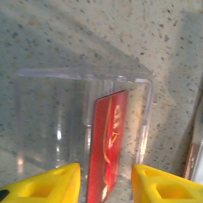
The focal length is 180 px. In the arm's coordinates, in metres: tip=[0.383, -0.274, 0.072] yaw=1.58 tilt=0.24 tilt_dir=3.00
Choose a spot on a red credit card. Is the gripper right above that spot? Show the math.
Red credit card: pixel (106, 145)
Going straight down, the gripper lands at: (105, 156)
Error right in the picture ≈ 0.002 m
Error up in the picture ≈ 0.005 m
Picture right, in the arm's axes = (cos(yaw), sin(yaw)) = (cos(1.58), sin(1.58)) = (-0.009, 1.000)
Picture up, in the arm's axes = (-sin(yaw), cos(yaw)) = (-1.000, -0.009)
Move = error right × picture right + error up × picture up = 0.002 × (-0.009, 1.000) + 0.005 × (-1.000, -0.009) = (-0.005, 0.002) m
Target = tip + move = (0.383, -0.274) + (-0.005, 0.002) = (0.378, -0.272) m
Distance to move = √((-0.005)² + 0.002²) = 0.005 m
Lined up (within 0.02 m)? 0.005 < 0.02, so yes
